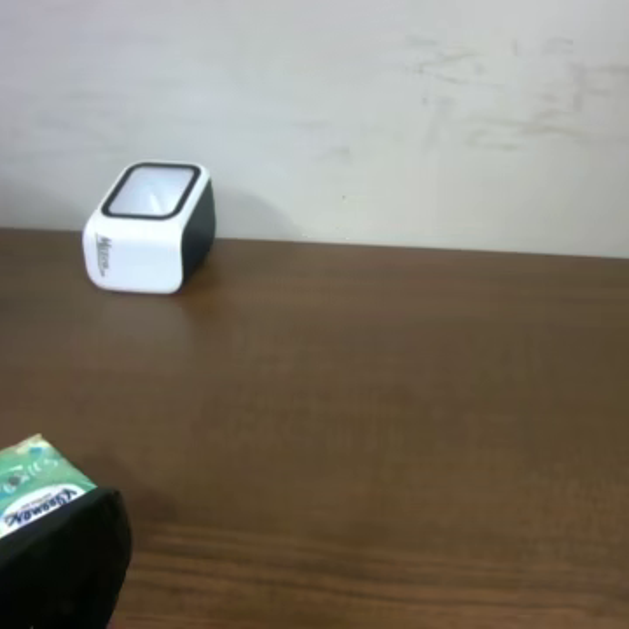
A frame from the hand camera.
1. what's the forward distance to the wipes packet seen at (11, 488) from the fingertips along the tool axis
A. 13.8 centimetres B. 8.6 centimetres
A
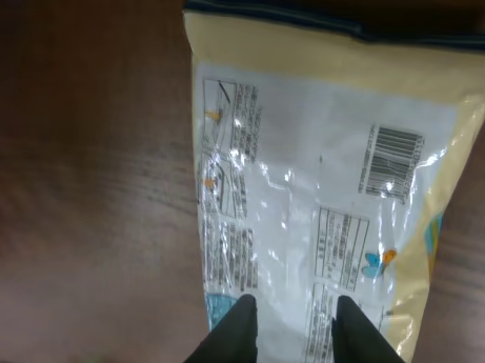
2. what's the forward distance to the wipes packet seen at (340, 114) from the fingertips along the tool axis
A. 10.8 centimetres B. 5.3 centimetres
B
